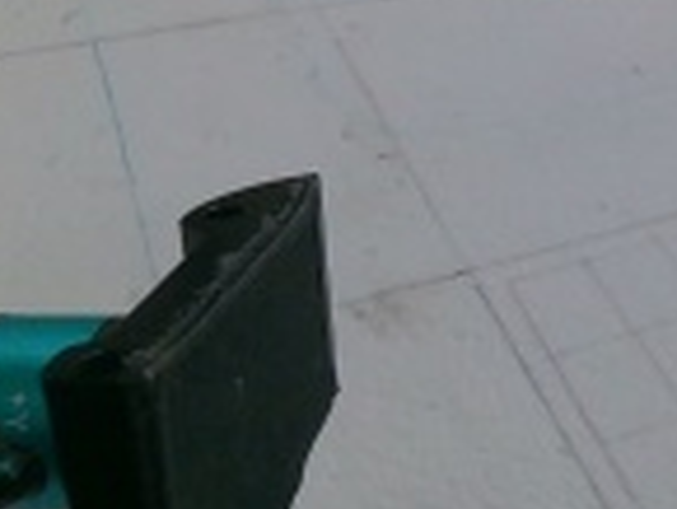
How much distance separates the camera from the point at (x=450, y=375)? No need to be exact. Around 21 centimetres.
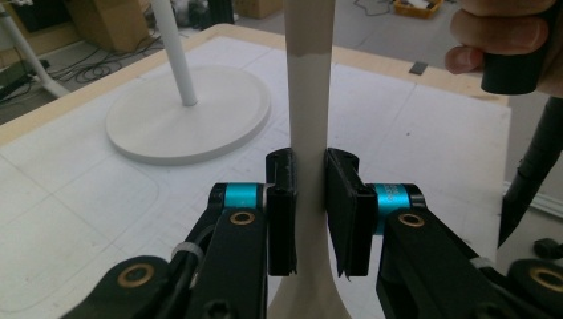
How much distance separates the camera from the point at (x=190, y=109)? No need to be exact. Around 36 centimetres.
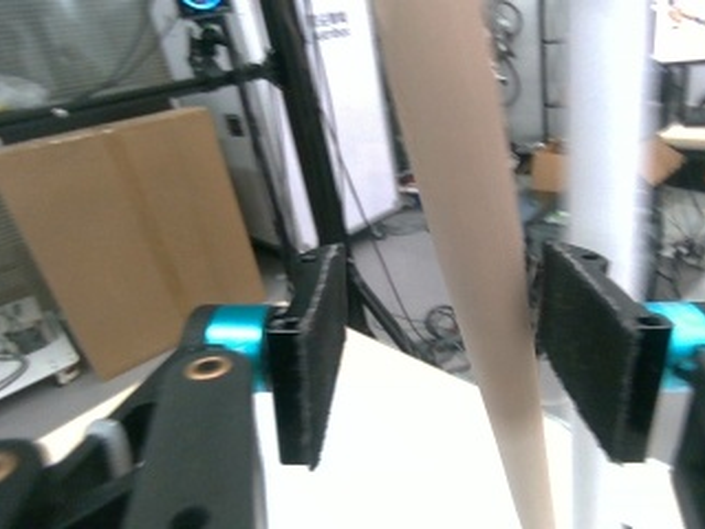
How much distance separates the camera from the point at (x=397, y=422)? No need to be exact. Around 53 centimetres.
